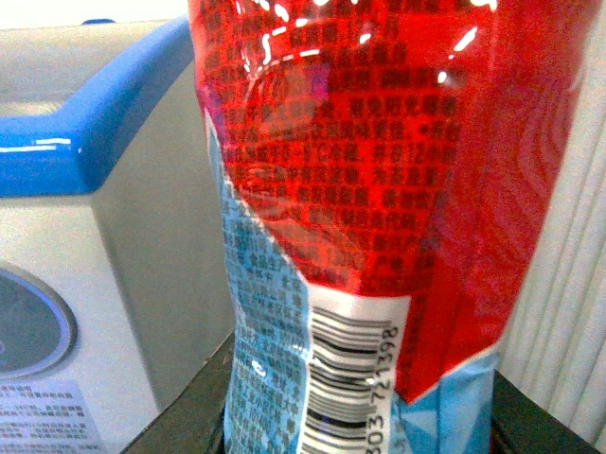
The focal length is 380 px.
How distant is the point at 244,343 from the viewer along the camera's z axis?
0.068 metres

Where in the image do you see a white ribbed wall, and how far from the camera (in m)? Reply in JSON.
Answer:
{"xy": [567, 283], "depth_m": 0.487}

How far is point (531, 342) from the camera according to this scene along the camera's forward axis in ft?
1.856

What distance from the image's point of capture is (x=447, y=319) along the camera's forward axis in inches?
2.41

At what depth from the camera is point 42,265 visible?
0.508ft

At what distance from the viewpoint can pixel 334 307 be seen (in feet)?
0.192

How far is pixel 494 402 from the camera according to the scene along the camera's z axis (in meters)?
0.068

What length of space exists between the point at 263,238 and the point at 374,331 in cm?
2.3

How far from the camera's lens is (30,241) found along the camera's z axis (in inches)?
5.93

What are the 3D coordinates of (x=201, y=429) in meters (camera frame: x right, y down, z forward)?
(-0.017, 0.032, 0.061)

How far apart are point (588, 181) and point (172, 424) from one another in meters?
0.530

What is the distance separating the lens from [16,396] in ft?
0.607

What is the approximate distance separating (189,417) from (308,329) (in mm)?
26

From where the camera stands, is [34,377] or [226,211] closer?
[226,211]

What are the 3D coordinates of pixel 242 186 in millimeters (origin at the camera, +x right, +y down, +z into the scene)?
(-10, -8, 64)

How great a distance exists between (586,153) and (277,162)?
0.509 meters

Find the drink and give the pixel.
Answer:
(379, 189)

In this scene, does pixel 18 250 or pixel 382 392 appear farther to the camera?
pixel 18 250

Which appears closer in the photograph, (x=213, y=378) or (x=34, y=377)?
(x=213, y=378)
